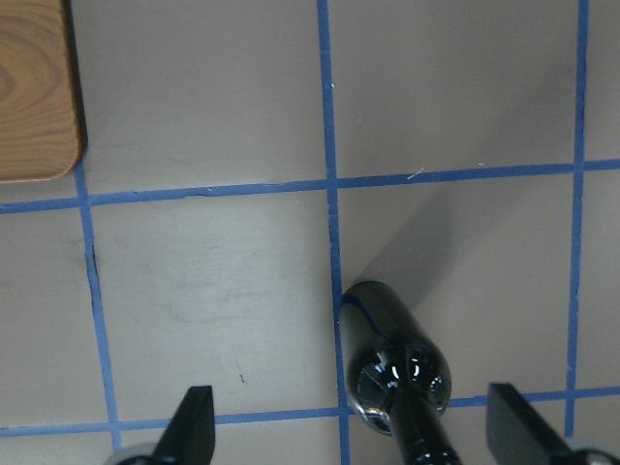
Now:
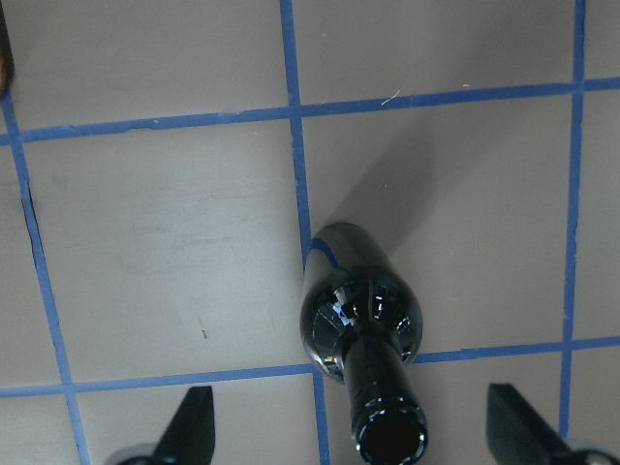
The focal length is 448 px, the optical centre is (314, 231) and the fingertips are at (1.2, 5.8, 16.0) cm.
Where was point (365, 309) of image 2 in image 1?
[404, 371]
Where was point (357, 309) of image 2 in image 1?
[398, 371]
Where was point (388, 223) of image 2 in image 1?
[412, 282]
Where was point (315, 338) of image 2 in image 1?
[360, 393]
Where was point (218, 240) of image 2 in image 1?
[259, 294]
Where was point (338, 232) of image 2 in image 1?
[370, 293]
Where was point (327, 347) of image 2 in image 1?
[373, 401]
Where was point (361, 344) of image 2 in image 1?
[406, 405]
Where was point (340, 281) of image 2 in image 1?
[381, 345]
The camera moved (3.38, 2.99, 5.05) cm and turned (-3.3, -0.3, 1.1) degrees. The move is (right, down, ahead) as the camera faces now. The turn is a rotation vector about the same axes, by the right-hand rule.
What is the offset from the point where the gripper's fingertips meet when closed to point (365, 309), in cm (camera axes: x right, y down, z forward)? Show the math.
Same point in image 1: (404, 371)
Lens distortion: small
Without the rotation = (404, 371) rotated by (3.3, 0.3, -1.1) degrees = (407, 342)
Disparity in x = 407 - 365 = 42 px
Pixels from centre = 407 - 314 = 93 px
Depth = (focal length * move right - pixels from centre * move ahead) / disparity = (448 * 3.38 - 93 * 5.05) / 42 = (1514.24 - 469.65) / 42 = 1044.59 / 42 = 24.9 cm
Right of the camera = (x - centre x) * depth / focal length = (365 - 314) * 24.9 / 448 = 2.8 cm
Down from the camera = (y - centre y) * depth / focal length = (309 - 231) * 24.9 / 448 = 4.3 cm
Offset = (right, down, depth) - fingertips = (2.8, 4.3, 24.9) - (1.2, 5.8, 16.0) = (1.6, -1.5, 8.9) cm
If I closed now, would that point be between the fingertips? no
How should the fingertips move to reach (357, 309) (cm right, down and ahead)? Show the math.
Same point in image 1: (398, 371)
Lens distortion: small
Without the rotation = (398, 371) rotated by (3.3, 0.3, -1.1) degrees = (401, 342)
Disparity in x = 401 - 357 = 44 px
Pixels from centre = 401 - 314 = 87 px
Depth = (focal length * move right - pixels from centre * move ahead) / disparity = (448 * 3.38 - 87 * 5.05) / 44 = (1514.24 - 439.35) / 44 = 1074.89 / 44 = 24.4 cm
Right of the camera = (x - centre x) * depth / focal length = (357 - 314) * 24.4 / 448 = 2.3 cm
Down from the camera = (y - centre y) * depth / focal length = (309 - 231) * 24.4 / 448 = 4.2 cm
Offset = (right, down, depth) - fingertips = (2.3, 4.2, 24.4) - (1.2, 5.8, 16.0) = (1.1, -1.6, 8.4) cm
If I closed now, would that point be between the fingertips? no
